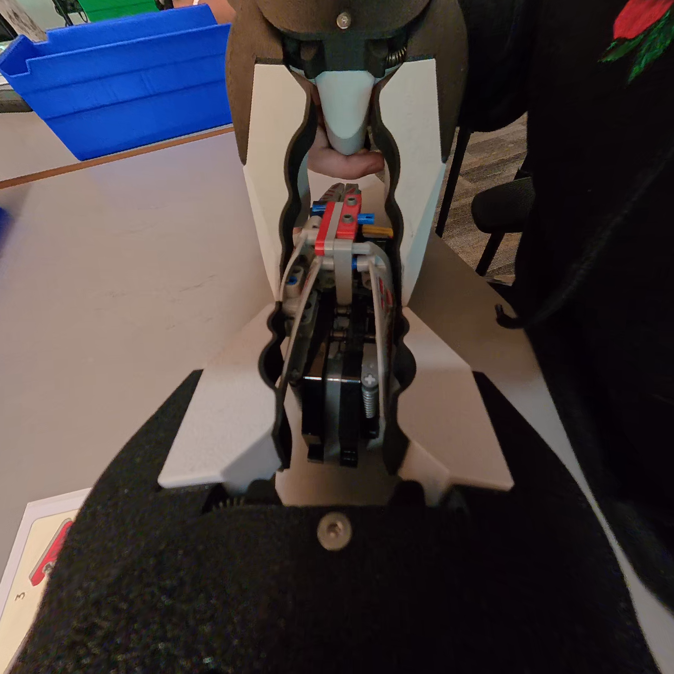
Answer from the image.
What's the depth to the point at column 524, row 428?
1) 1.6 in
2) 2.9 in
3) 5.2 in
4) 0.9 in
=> 2
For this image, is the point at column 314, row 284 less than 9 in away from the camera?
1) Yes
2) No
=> 1
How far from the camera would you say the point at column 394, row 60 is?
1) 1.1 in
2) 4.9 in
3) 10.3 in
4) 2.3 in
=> 2
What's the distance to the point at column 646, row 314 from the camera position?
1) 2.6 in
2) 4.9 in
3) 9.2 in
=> 2
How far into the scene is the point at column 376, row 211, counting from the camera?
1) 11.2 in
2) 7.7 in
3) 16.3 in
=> 1
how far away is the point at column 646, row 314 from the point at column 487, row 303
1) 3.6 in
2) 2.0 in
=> 1
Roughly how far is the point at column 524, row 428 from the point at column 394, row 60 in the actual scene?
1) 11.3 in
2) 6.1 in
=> 2
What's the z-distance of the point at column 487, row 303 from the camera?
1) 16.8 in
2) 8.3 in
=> 2
